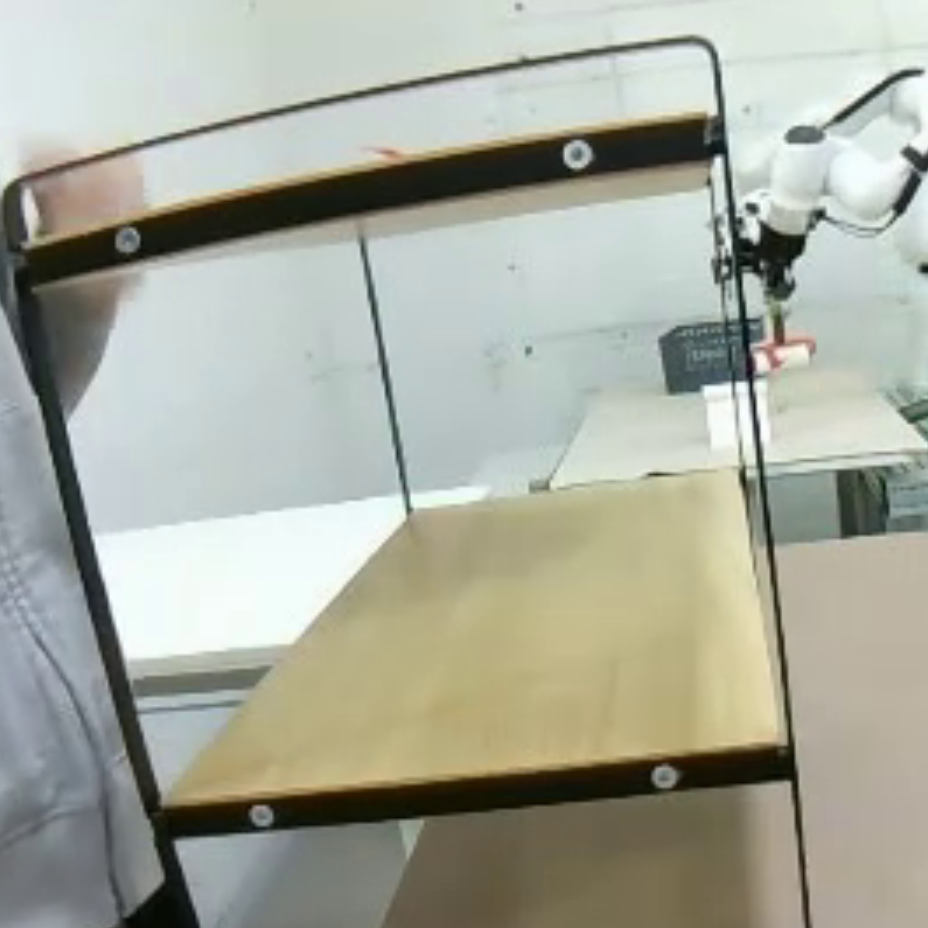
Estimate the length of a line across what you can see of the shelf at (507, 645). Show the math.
Real size ≈ 19.5 cm
Edge pixels: (266, 674), (767, 614)
Apparent size = √((767 − 266)² + (674 − 614)²) = 505 px
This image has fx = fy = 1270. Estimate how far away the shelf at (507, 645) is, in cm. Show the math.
Distance from the camera = focal length × real size / apparent size = 1270 × 19.5 / 505 = 49.0 cm
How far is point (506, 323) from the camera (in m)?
3.595
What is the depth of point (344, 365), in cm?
362.2
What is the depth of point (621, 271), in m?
3.543
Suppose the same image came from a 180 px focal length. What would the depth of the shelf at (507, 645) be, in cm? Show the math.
Distance from the camera = focal length × real size / apparent size = 180 × 19.5 / 505 = 7.0 cm
